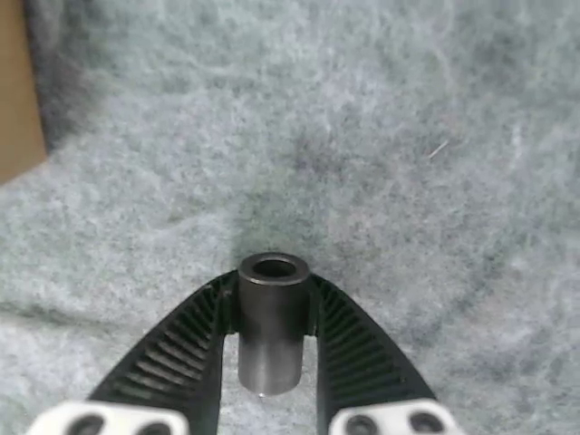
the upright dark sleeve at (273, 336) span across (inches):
0.7
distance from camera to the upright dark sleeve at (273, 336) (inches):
4.2
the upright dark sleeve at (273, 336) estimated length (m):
0.040
